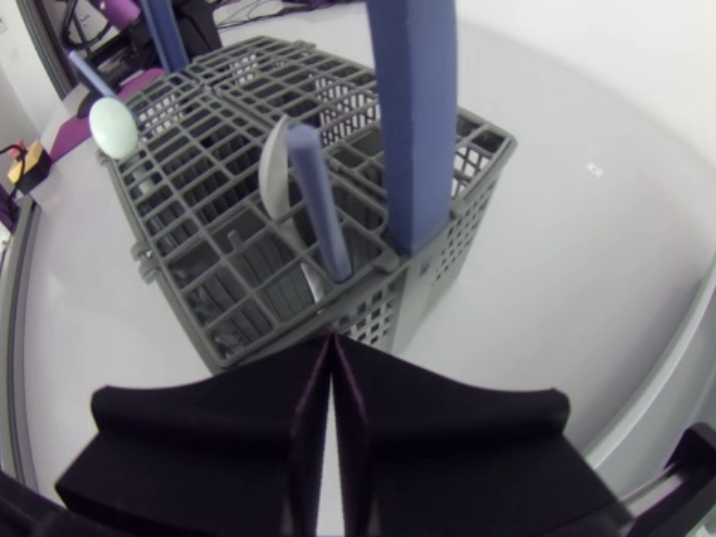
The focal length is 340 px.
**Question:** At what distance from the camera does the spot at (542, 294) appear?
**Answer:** The depth is 0.219 m.

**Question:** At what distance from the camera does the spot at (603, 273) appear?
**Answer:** The depth is 0.222 m.

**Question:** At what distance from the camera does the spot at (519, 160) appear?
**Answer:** The depth is 0.301 m.

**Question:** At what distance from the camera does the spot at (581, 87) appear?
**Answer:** The depth is 0.404 m.

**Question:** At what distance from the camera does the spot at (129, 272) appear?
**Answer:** The depth is 0.259 m.

